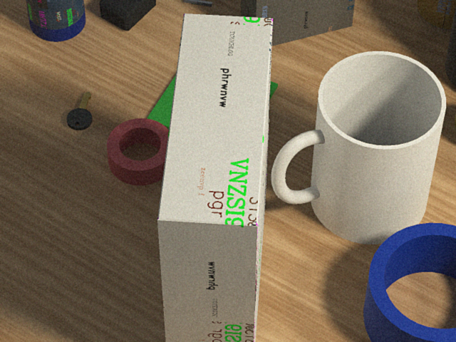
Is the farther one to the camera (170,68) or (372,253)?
(170,68)

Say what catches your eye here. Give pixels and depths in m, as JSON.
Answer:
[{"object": "key", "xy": [80, 115], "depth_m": 1.090}]

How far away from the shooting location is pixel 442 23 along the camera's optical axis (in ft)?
3.741

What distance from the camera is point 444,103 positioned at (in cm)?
95.3

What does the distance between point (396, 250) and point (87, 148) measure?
0.263m

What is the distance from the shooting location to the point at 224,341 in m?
0.900

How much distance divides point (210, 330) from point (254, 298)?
0.164 feet

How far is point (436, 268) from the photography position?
1.002 metres

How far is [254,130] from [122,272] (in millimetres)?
219

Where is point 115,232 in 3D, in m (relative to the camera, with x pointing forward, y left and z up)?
(1.027, 0.083, -0.046)

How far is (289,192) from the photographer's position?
0.998 metres

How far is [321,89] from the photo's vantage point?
96.1 cm

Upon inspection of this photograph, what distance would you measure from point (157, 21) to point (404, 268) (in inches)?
12.38

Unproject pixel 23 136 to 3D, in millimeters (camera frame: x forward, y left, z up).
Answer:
(1082, 160, 27)

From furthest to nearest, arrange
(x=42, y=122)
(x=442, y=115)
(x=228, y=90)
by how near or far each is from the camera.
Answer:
1. (x=42, y=122)
2. (x=442, y=115)
3. (x=228, y=90)

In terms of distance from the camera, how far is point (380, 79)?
3.287 feet

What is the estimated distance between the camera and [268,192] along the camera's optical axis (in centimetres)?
104.9

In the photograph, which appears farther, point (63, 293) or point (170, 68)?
point (170, 68)
